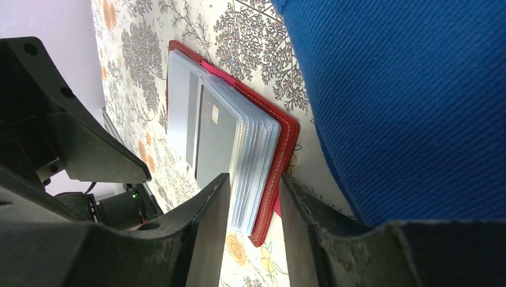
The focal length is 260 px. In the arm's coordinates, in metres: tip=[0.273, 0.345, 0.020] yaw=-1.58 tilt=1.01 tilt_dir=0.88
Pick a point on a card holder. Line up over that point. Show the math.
Card holder: pixel (289, 140)
Spot straight below the gripper: (263, 174)
Gap right in the picture ≈ 0.016 m
Gap up in the picture ≈ 0.024 m
Picture right, in the arm's axes = (cos(yaw), sin(yaw)) = (cos(-1.58), sin(-1.58)) = (-0.009, -1.000)
Picture up, in the arm's axes = (-sin(yaw), cos(yaw)) = (1.000, -0.009)
Move = gap right × picture right + gap up × picture up = 0.016 × (-0.009, -1.000) + 0.024 × (1.000, -0.009) = (0.024, -0.016) m
New position = tip + move = (0.273, 0.345) + (0.024, -0.016) = (0.297, 0.329) m
Length of the move = √(0.024² + (-0.016)²) = 0.029 m
Lined up to begin with (within 0.02 m)? 0.029 ≥ 0.02, so no
